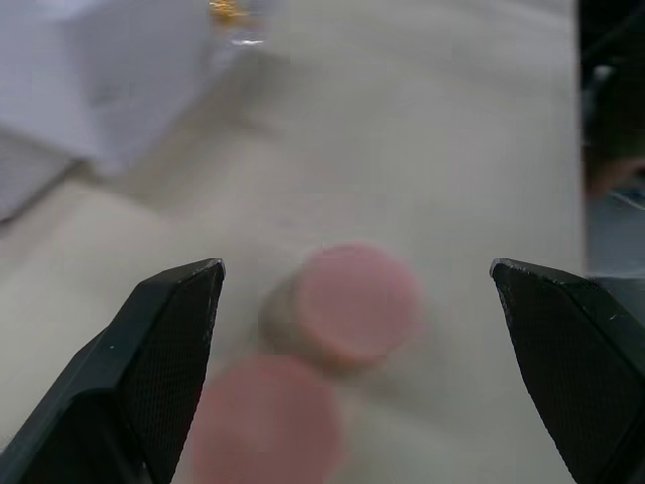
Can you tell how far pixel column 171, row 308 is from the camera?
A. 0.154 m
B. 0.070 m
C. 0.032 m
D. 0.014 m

B

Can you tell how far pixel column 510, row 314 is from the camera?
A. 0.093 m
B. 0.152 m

A

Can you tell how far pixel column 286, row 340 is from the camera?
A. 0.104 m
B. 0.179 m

B

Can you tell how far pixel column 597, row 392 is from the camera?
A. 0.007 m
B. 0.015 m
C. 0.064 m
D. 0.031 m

C

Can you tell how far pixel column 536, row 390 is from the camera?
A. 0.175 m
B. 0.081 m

B

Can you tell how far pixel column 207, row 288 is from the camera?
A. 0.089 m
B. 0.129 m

A

